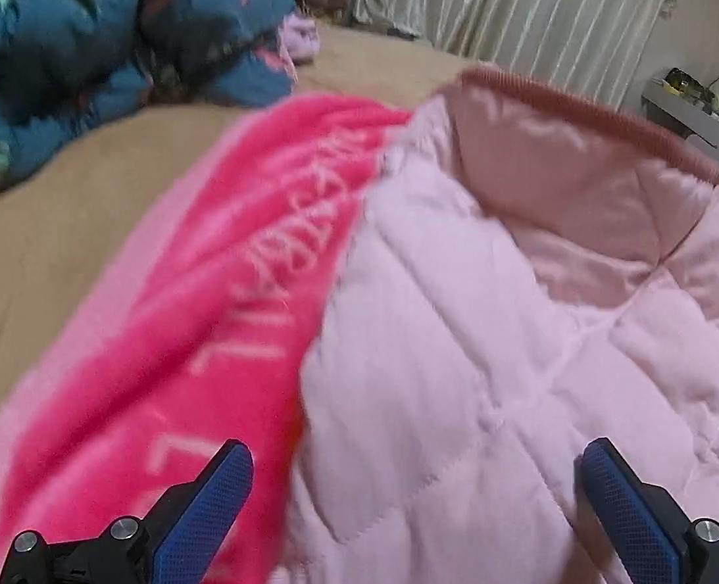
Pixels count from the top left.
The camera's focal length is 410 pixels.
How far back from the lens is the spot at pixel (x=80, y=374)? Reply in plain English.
From the lens, the spot at pixel (x=80, y=374) is about 6.9 inches away.
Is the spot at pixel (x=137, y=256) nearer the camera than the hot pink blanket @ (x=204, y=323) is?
no
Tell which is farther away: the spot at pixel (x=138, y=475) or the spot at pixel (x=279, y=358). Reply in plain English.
Ranking the spot at pixel (x=138, y=475) and the spot at pixel (x=279, y=358) by depth, the farther comes out as the spot at pixel (x=279, y=358).
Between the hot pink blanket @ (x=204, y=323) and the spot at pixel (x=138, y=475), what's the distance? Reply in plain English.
The vector from the hot pink blanket @ (x=204, y=323) to the spot at pixel (x=138, y=475) has a length of 3.8 inches.
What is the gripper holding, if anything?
Nothing; its jaws are open
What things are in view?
Pale pink quilted item, hot pink fabric with lettering, dark blue patterned fabric, tan surface, curtain, gripper jaws
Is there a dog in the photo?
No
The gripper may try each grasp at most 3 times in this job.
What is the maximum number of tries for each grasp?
3 tries
